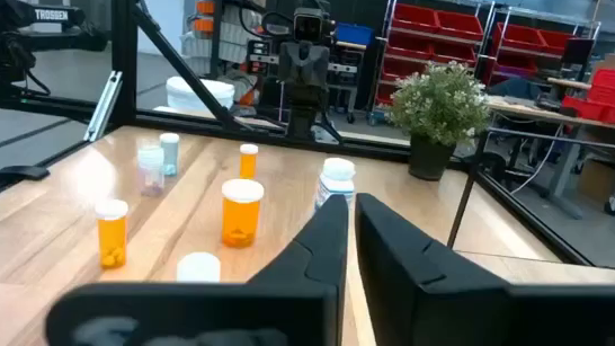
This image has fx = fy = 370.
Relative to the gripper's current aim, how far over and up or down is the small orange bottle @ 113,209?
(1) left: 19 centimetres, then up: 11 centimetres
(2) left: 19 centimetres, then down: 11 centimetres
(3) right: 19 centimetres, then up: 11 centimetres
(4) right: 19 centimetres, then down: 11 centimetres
(2) left: 19 centimetres, then down: 11 centimetres
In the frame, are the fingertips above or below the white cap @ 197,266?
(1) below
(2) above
(2) above
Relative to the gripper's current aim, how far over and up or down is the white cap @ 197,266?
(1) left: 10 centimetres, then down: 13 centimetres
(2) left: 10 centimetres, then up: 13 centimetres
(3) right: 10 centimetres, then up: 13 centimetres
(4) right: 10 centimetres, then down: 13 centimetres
(1) left: 10 centimetres, then down: 13 centimetres
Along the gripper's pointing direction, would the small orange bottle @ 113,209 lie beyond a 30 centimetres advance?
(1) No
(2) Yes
(1) No
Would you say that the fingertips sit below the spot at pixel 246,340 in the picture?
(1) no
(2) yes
(1) no
